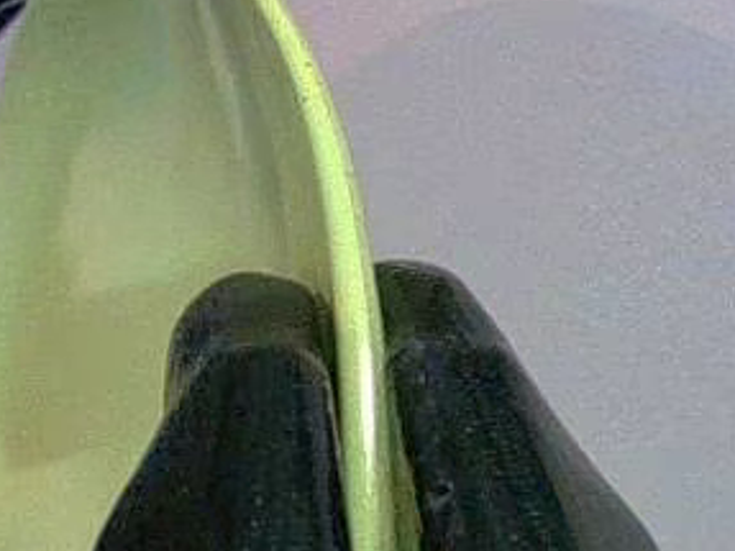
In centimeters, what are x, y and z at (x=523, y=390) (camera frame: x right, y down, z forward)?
(1.0, 0.8, 7.1)

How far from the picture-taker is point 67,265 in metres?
0.176

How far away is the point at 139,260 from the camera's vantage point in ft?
0.534

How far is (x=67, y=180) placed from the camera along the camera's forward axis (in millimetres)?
179

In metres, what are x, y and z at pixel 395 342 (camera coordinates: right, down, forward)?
(0.002, 0.005, 0.074)

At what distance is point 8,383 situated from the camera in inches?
6.98

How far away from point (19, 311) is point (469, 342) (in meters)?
0.126

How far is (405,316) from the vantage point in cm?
7.8

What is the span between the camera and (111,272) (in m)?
0.169

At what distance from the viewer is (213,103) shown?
0.141 metres

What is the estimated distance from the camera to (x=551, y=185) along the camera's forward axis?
0.748 ft

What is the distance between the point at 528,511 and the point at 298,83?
0.159 ft

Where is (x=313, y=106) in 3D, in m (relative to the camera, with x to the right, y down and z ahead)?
(-0.005, -0.015, 0.092)

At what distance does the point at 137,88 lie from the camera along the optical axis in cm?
16.1
